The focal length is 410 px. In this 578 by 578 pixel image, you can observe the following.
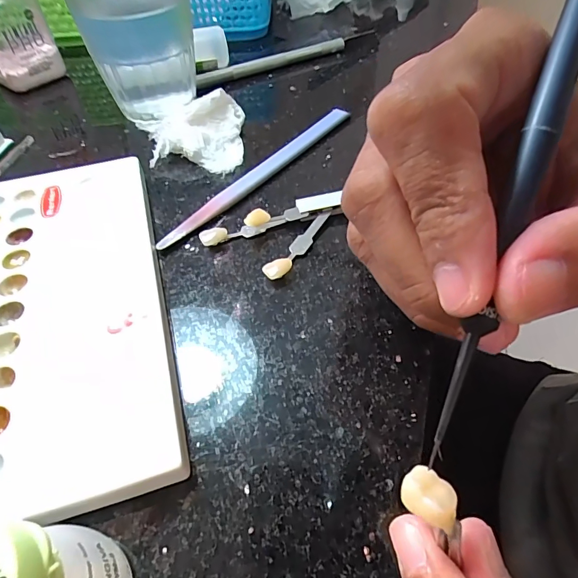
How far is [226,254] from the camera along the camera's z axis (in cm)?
17.3

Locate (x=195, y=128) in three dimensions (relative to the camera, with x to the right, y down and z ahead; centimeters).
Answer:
(-4.9, -8.5, 21.8)

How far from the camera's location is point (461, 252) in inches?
3.30

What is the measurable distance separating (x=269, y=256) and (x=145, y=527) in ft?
0.338

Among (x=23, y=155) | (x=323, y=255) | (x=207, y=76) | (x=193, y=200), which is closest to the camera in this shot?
(x=323, y=255)

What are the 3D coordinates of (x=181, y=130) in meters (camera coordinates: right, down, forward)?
(-0.056, -0.082, 0.213)

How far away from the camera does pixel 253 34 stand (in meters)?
0.319

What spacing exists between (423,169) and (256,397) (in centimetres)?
8.5

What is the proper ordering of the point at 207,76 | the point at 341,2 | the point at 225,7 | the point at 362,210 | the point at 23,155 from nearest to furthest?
the point at 362,210, the point at 23,155, the point at 207,76, the point at 225,7, the point at 341,2

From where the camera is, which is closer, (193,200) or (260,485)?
(260,485)

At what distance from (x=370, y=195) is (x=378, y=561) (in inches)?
3.57

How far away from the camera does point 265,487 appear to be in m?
0.115

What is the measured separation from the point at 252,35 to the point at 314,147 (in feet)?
0.532

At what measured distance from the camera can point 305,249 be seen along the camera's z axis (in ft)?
0.562

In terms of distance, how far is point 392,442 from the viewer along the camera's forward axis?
122 millimetres

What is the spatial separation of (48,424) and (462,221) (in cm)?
12.2

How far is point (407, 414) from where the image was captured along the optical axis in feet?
0.416

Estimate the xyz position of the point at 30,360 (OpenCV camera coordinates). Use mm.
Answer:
(-83, 23, 132)

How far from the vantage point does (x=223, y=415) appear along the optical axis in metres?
0.129

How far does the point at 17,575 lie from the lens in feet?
0.223

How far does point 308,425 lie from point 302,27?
34.5 cm

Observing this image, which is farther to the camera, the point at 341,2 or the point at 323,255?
the point at 341,2

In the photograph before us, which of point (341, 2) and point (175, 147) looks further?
point (341, 2)
